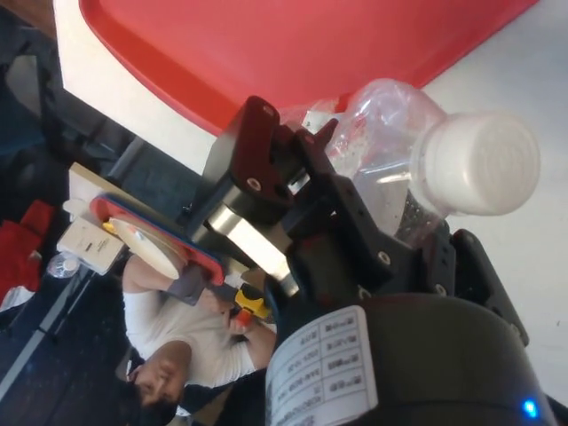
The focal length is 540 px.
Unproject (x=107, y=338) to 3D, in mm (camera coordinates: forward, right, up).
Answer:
(4451, -1457, -953)

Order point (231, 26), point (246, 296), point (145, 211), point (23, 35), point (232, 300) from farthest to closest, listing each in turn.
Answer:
1. point (23, 35)
2. point (232, 300)
3. point (246, 296)
4. point (145, 211)
5. point (231, 26)

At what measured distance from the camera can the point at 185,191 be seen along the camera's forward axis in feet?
11.01

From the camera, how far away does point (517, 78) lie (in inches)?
13.38

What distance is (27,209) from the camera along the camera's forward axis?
248.7cm

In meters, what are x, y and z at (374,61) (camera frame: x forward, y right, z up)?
(0.385, 0.063, 0.114)

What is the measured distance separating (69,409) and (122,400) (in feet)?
10.52

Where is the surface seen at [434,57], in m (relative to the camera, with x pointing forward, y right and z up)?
(0.349, 0.096, 0.106)

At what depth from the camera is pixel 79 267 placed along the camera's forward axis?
1487 millimetres

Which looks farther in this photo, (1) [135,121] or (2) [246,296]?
(2) [246,296]

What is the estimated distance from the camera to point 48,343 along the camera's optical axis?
14.090ft

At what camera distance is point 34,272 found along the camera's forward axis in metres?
2.39

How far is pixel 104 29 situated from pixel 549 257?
0.46 meters

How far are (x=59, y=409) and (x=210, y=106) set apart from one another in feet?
14.91

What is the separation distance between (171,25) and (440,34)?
24.0 cm

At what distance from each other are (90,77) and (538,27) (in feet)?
1.65

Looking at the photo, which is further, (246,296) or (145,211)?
(246,296)

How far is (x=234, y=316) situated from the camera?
1.73 m

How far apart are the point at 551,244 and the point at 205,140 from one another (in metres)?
0.38

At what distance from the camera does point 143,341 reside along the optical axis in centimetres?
188.5

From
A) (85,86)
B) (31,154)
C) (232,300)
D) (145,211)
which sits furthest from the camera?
(31,154)

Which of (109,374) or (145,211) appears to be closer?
(145,211)

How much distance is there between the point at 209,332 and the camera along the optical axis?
194.6cm
